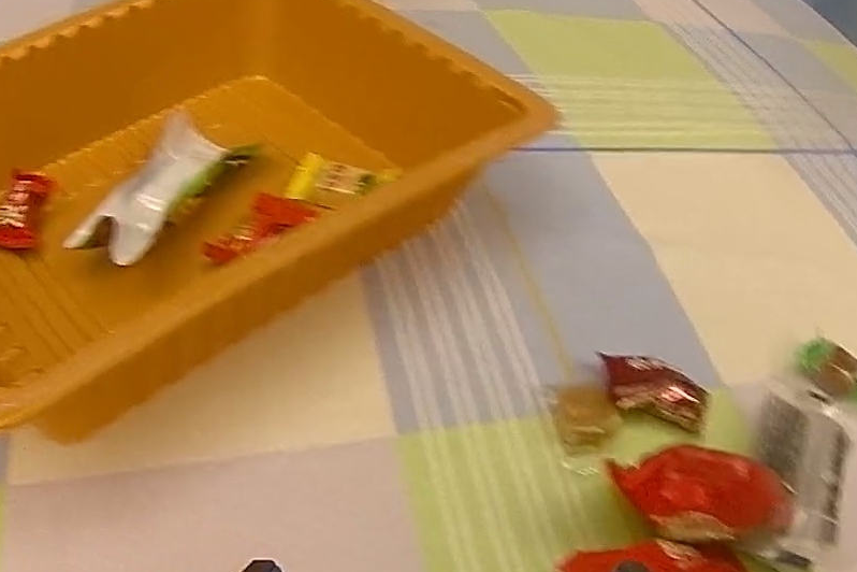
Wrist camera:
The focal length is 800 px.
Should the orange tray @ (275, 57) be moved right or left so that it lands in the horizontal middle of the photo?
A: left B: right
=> B
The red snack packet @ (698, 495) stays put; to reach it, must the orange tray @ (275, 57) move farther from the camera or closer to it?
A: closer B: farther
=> A
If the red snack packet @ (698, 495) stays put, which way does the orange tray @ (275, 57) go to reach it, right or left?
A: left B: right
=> B
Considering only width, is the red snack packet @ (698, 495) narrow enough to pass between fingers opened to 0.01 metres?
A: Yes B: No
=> B
